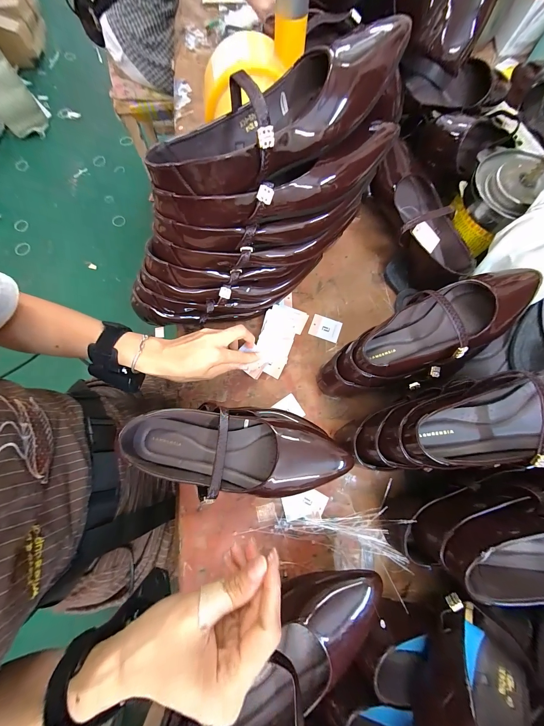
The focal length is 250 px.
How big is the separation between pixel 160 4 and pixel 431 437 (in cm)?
121.5

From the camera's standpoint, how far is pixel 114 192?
1.39m

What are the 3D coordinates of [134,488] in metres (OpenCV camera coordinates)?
(-0.195, 0.178, 0.356)

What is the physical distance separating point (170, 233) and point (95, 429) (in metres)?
0.27

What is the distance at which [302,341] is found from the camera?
1.390 feet

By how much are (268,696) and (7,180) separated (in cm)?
225.3

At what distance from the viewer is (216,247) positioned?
30.0cm

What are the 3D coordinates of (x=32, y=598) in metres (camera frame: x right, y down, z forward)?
(-0.191, 0.187, 0.200)

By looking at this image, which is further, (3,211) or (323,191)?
(3,211)

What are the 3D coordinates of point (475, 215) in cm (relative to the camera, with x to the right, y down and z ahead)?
(31.6, -22.9, 39.2)

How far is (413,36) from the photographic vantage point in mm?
286

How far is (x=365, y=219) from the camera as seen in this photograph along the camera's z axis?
48.7 centimetres

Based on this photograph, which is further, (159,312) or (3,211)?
(3,211)

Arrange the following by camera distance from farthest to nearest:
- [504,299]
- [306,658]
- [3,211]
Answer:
1. [3,211]
2. [504,299]
3. [306,658]

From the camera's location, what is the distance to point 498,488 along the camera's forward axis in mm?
285

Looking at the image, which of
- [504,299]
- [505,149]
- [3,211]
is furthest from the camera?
[3,211]

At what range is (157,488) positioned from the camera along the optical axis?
1.327 feet

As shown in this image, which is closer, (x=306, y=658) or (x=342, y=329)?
(x=306, y=658)

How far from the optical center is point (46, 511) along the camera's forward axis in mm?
236

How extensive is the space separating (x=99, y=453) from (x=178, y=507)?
5.17 inches

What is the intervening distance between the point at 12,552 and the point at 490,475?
459 mm

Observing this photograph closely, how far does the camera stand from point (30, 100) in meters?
1.30

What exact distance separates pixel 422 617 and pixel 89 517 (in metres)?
0.41
